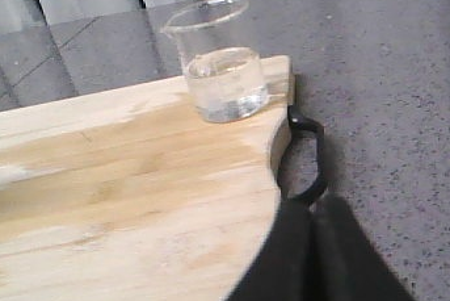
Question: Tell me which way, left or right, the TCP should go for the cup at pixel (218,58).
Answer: left

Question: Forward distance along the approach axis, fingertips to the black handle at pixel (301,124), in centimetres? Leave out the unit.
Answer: 23

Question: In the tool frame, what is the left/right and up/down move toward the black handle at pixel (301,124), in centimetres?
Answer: left: 1, then down: 8

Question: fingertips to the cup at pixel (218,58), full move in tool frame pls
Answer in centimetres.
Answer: left: 5, then down: 5, then forward: 24

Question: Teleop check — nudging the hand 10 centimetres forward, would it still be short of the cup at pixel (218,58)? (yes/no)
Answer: yes

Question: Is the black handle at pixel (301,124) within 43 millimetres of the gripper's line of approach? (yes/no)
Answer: no

